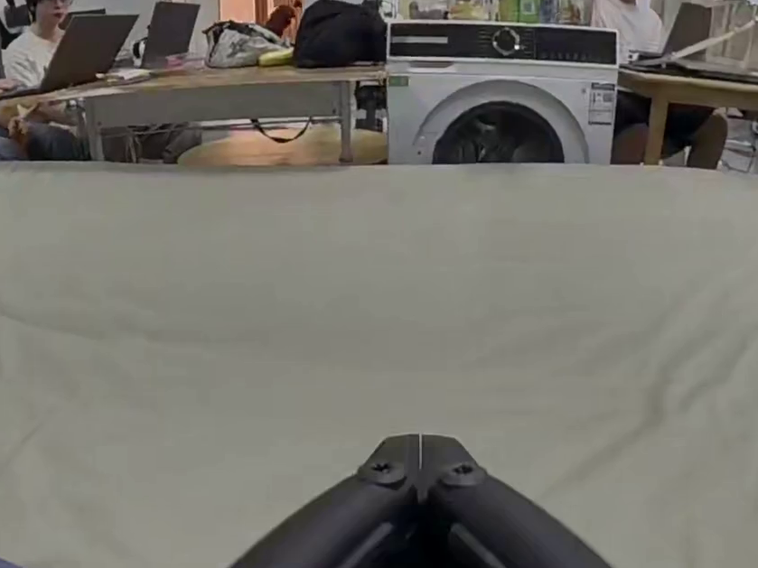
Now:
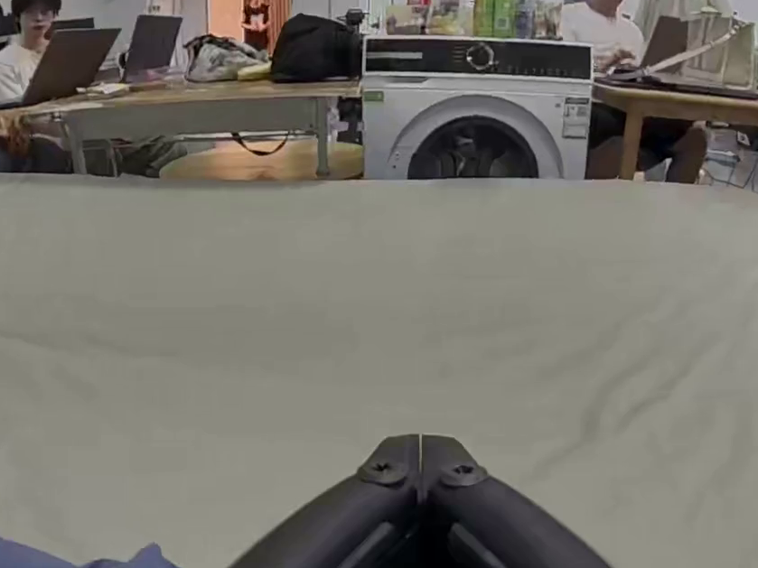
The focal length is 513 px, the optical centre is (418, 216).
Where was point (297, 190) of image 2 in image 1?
[318, 176]
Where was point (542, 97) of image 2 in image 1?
[568, 82]
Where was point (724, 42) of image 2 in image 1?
[748, 29]
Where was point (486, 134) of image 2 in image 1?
[509, 120]
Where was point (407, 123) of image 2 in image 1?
[431, 108]
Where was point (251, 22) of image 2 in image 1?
[264, 11]
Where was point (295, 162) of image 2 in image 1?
[315, 149]
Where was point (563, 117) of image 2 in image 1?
[589, 103]
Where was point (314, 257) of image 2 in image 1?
[350, 241]
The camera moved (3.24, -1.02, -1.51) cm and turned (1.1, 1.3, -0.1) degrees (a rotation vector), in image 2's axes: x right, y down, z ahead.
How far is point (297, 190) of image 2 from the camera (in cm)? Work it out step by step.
In image 1: (318, 176)
Lens distortion: small
With the camera's turn undone = (318, 176) rotated by (-1.1, -1.3, 0.1) degrees = (306, 186)
Disparity in x = 306 - 297 = 9 px, too small to triangulate
Estimated depth ~ 94.1 cm
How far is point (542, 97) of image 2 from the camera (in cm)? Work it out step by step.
In image 1: (568, 82)
Lens distortion: too large to triangulate
Estimated depth ~ 124.4 cm
